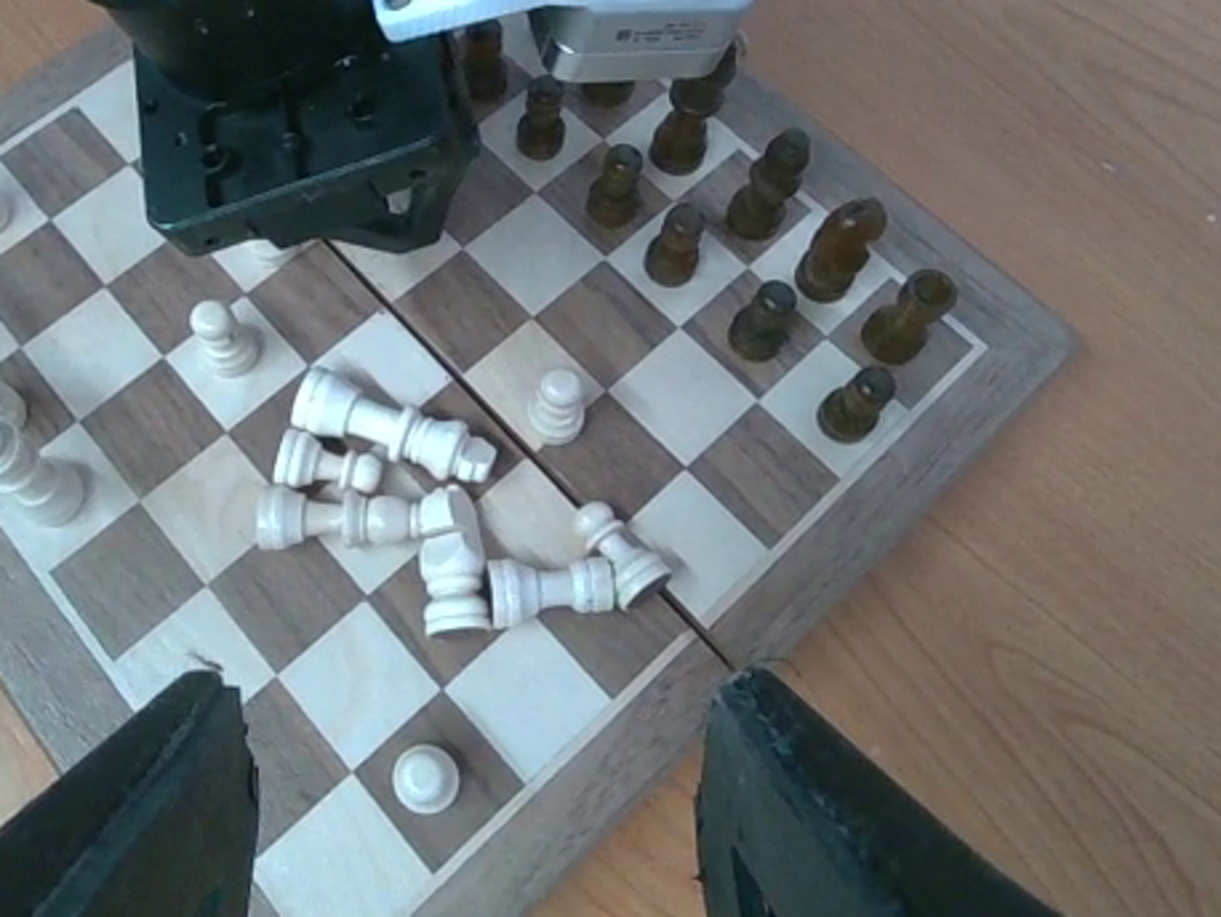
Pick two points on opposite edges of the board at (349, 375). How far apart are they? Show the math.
Physical size ≈ 24.3 cm
Opposite edges: (20, 705), (615, 109)
Size in the image = √((615 - 20)² + (705 - 109)²) = 842 px
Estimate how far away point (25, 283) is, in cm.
31.1
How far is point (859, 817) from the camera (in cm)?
6.3
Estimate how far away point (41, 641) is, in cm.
27.0
